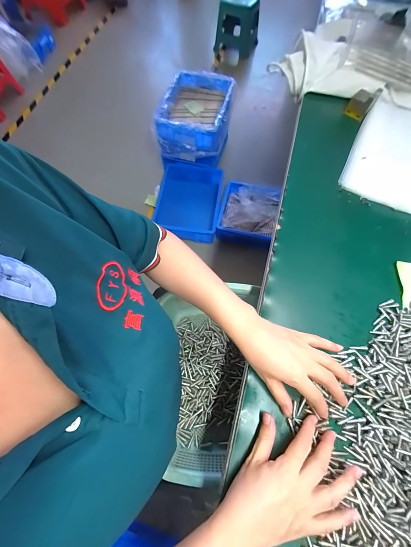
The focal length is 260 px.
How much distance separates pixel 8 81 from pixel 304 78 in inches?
65.63

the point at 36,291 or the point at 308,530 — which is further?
the point at 308,530

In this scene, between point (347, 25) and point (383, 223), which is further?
point (347, 25)

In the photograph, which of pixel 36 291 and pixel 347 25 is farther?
pixel 347 25

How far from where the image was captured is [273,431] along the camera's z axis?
31.0cm

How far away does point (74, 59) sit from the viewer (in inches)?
65.33

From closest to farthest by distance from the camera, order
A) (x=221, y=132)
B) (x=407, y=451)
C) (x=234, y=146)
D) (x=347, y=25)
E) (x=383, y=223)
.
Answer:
(x=407, y=451)
(x=383, y=223)
(x=347, y=25)
(x=221, y=132)
(x=234, y=146)

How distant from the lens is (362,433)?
324 millimetres

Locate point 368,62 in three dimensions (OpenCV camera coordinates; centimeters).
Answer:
(34.4, -44.7, 55.5)

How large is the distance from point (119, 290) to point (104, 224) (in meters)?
0.084

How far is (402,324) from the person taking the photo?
0.379m

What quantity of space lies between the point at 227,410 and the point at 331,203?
42.4 centimetres

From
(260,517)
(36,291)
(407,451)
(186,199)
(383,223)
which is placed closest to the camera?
(36,291)

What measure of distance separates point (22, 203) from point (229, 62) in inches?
80.69

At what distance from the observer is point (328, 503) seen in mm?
271

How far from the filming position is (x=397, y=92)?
1.850 ft

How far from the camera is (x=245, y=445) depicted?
32.1 centimetres

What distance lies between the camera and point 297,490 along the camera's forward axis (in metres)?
0.266

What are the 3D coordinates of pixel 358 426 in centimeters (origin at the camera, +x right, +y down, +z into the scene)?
(19.5, 19.7, 32.8)

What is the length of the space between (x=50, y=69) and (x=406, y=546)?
7.170 ft

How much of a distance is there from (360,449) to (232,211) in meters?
1.040

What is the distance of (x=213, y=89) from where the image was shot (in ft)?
4.064

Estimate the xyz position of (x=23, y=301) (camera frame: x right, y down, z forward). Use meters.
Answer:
(-0.114, 0.017, 0.162)
